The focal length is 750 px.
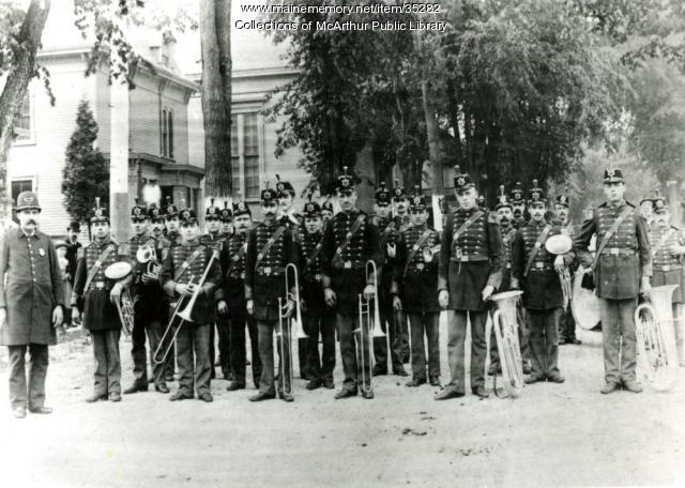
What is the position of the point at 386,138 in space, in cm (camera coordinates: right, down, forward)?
(119, -282, 2000)

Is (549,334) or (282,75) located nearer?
(549,334)

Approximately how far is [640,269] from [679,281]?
2348mm

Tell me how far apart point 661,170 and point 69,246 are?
1433cm

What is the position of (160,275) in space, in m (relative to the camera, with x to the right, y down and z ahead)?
(-1.89, 0.33, 7.73)

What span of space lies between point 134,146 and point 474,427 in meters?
17.7

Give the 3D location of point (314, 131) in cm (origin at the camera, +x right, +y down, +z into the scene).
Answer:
(-48, -190, 1256)

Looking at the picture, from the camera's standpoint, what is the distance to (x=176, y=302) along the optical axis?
761 centimetres

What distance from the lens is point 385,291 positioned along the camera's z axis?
29.1 ft

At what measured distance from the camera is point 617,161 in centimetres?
2597

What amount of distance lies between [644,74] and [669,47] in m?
5.99

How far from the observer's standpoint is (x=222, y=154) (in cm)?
1053

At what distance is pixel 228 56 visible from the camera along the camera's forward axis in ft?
35.5

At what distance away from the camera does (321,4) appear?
982cm

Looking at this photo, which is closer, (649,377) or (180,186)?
(649,377)

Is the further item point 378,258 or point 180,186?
point 180,186

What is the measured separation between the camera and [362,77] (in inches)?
477

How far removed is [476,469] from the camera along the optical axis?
5.12 m

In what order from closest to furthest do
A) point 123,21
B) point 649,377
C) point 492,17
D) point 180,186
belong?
1. point 649,377
2. point 123,21
3. point 492,17
4. point 180,186

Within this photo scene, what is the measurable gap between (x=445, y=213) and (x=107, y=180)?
29.3ft

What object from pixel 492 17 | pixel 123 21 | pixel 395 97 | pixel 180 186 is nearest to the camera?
pixel 123 21

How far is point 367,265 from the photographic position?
753 centimetres

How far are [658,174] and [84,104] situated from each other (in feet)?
49.4
